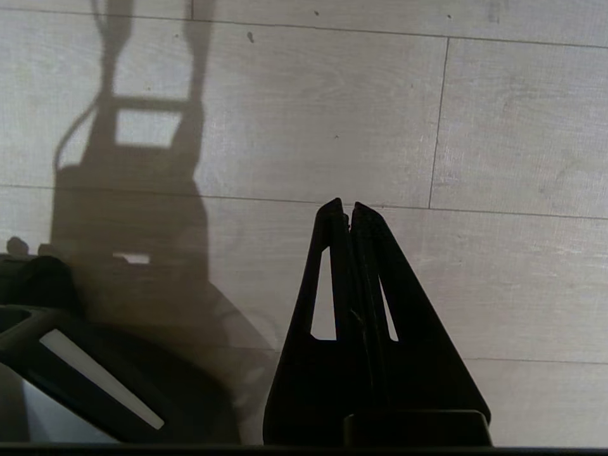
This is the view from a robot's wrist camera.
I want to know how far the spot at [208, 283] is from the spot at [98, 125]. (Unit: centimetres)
roughly 22.8 cm
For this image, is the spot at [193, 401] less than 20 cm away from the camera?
no
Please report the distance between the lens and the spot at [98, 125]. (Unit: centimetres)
roughly 48.0 cm
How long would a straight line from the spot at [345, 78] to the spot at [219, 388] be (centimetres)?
roughly 42.5 cm
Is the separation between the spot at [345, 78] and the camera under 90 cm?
yes
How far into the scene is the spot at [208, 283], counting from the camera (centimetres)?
roughly 51.9 cm
